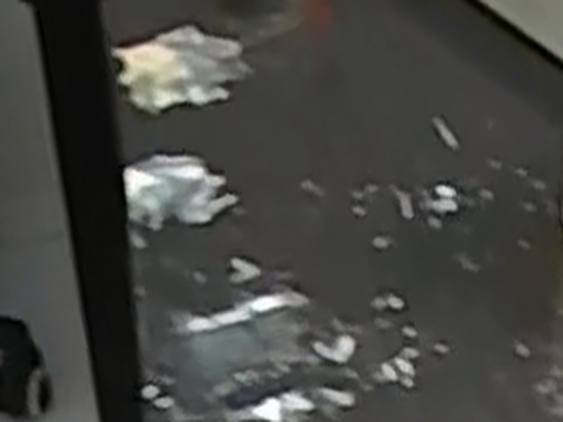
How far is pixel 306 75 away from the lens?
43.8cm

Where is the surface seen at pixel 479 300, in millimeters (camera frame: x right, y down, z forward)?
(46, 21, 348)

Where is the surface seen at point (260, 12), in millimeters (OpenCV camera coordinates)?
(-7, -66, 506)

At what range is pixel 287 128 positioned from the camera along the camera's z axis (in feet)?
1.346

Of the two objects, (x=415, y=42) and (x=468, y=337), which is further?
(x=415, y=42)

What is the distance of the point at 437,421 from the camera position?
318 mm

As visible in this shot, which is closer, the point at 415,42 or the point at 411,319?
the point at 411,319

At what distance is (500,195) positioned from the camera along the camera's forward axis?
38.1cm

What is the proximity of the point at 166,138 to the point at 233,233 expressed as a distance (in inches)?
2.05

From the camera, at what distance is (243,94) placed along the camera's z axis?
43.3cm

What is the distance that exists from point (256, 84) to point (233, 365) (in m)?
0.126

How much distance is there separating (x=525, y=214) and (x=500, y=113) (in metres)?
0.055

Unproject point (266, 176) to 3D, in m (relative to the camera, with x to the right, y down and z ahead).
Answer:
(-0.004, -0.009, 0.392)

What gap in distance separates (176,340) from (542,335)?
0.083 m

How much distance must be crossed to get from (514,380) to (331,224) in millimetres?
75

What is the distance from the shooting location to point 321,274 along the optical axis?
0.356 metres

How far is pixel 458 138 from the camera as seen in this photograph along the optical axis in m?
0.408

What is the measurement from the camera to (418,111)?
42.2 cm

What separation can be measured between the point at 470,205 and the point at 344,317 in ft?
0.181

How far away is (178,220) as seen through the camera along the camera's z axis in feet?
1.255
